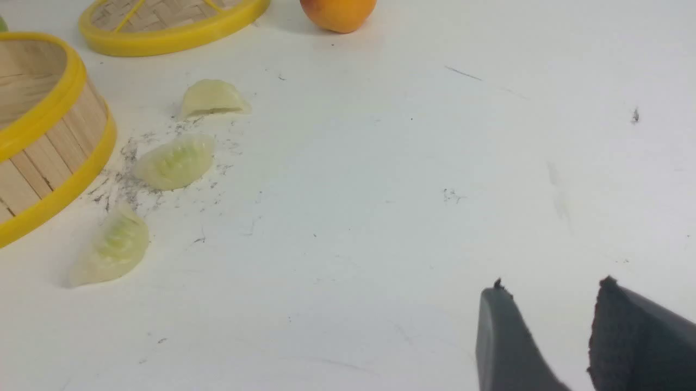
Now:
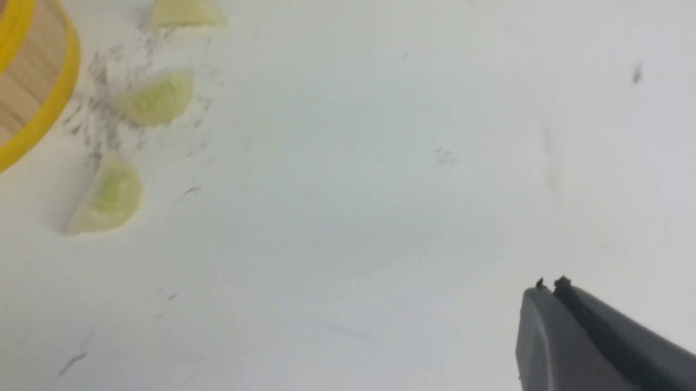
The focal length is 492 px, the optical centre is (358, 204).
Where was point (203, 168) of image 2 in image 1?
[214, 221]
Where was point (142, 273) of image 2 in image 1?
[138, 318]
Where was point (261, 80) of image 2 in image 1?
[278, 149]
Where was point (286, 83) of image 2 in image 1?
[301, 149]
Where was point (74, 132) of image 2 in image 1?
[96, 200]
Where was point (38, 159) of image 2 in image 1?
[58, 223]
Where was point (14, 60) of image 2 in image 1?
[50, 127]
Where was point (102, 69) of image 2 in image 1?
[133, 150]
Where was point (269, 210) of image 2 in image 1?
[276, 253]
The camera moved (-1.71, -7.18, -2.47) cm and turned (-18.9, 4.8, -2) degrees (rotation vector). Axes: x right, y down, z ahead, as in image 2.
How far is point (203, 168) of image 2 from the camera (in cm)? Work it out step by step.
Match in image 1: (214, 221)
Lens distortion: small
Corrected for the turn = (214, 221) rotated by (18.9, -4.8, 2) degrees = (162, 46)
Shift in y = 46 - 168 = -122 px
Pixels from centre = 46 - 204 = -158 px
Depth = (focal length * move down - pixels from centre * move ahead) / shift = (492 * (-7.18) - (-158) * (-2.47)) / (-122) = (-3532.56 - 390.26) / (-122) = -3922.82 / (-122) = 32.2 cm
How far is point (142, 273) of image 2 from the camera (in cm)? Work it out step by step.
Match in image 1: (138, 318)
Lens distortion: small
Corrected for the turn = (138, 318) rotated by (18.9, -4.8, 2) degrees = (90, 146)
Shift in y = 146 - 273 = -127 px
Pixels from centre = 146 - 204 = -58 px
Depth = (focal length * move down - pixels from centre * move ahead) / shift = (492 * (-7.18) - (-58) * (-2.47)) / (-127) = (-3532.56 - 143.26) / (-127) = -3675.82 / (-127) = 28.9 cm
